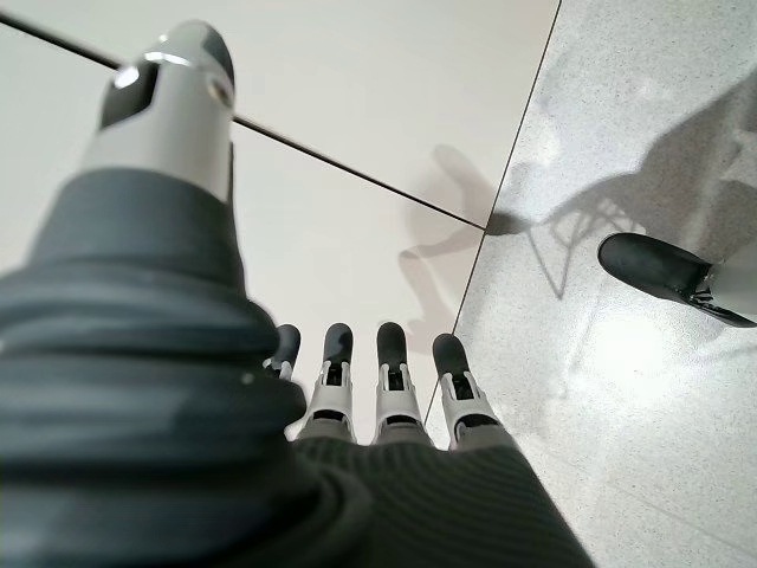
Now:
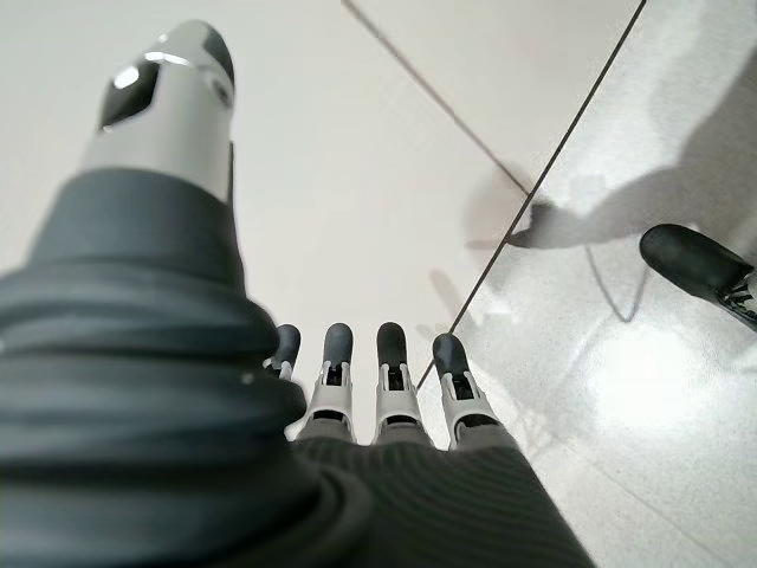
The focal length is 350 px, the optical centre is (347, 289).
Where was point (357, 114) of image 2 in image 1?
[301, 224]
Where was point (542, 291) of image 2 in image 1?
[517, 314]
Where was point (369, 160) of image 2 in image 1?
[323, 258]
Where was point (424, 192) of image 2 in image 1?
[383, 263]
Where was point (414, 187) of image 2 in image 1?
[373, 263]
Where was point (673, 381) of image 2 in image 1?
[661, 383]
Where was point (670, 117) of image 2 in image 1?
[597, 133]
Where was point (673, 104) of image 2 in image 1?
[598, 121]
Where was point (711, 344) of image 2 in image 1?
[687, 341]
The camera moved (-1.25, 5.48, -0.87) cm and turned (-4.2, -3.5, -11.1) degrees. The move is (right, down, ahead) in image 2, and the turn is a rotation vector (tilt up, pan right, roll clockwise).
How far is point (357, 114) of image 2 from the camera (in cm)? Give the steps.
Match in image 1: (301, 224)
Lens distortion: small
With the camera's turn undone = (301, 224) rotated by (4.2, 3.5, 11.1) degrees = (338, 192)
Disparity in y = 192 - 114 = 78 px
Pixels from centre = 192 - 289 = -97 px
Depth = (focal length * move down - pixels from centre * move ahead) / disparity = (350 * 5.48 - (-97) * (-0.87)) / 78 = (1918 - 84.39) / 78 = 1833.61 / 78 = 23.5 cm
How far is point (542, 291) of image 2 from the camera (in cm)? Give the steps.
Match in image 1: (517, 314)
Lens distortion: small
With the camera's turn undone = (517, 314) rotated by (4.2, 3.5, 11.1) degrees = (537, 324)
Disparity in y = 324 - 291 = 33 px
Pixels from centre = 324 - 289 = 35 px
Depth = (focal length * move down - pixels from centre * move ahead) / disparity = (350 * 5.48 - 35 * (-0.87)) / 33 = (1918 - (-30.45)) / 33 = 1948.45 / 33 = 59.0 cm
